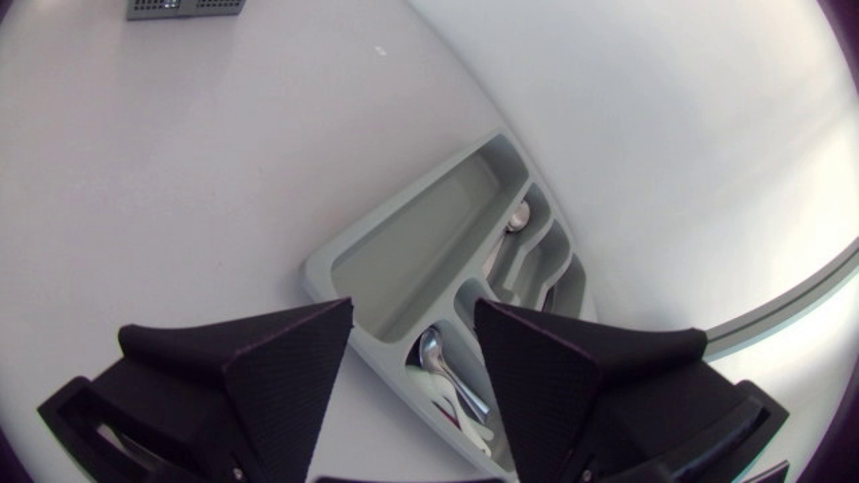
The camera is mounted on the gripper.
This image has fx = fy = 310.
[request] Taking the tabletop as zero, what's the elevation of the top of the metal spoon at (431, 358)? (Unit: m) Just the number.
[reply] 0.029
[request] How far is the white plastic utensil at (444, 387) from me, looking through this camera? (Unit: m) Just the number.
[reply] 0.235
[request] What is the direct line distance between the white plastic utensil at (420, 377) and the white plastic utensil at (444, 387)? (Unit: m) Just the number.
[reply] 0.031
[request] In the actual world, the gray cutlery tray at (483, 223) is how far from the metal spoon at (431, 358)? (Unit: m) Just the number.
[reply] 0.170
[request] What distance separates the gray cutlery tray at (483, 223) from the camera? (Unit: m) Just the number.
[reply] 0.340
